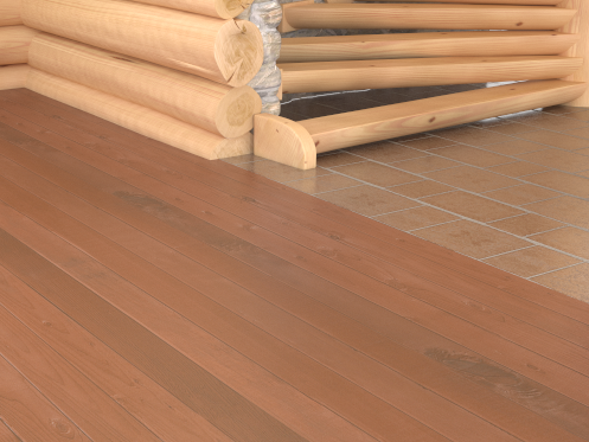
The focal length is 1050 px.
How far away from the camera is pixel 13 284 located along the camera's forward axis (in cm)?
470

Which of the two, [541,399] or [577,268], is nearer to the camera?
[541,399]

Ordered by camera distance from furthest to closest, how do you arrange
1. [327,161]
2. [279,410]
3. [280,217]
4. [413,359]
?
[327,161], [280,217], [413,359], [279,410]

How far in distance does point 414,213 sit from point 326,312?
1510mm

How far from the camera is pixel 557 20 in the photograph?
27.9 feet

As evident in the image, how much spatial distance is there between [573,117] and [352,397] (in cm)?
509

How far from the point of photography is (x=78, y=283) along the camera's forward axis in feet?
15.5

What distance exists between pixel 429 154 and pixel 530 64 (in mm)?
1680

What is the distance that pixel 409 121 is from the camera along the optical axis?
7298mm

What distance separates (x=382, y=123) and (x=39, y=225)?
2595 mm

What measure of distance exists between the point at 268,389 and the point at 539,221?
249cm

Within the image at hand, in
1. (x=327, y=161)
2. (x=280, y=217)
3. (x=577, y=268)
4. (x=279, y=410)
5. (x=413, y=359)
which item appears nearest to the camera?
(x=279, y=410)

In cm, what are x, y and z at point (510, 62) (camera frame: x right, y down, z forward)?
(163, -119, 817)

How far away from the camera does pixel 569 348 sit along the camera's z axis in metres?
4.15

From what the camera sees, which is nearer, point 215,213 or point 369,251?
point 369,251

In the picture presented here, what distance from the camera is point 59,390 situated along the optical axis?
371cm

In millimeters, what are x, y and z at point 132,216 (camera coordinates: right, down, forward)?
(-883, -25, 5702)

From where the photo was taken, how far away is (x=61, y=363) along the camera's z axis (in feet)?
12.9

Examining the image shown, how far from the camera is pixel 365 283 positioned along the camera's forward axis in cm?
479

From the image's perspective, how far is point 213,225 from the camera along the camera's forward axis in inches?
219

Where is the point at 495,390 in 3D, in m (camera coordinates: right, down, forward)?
(0.73, 0.61, 3.79)

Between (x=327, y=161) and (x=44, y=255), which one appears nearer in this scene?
(x=44, y=255)

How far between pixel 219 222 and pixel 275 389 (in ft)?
6.51
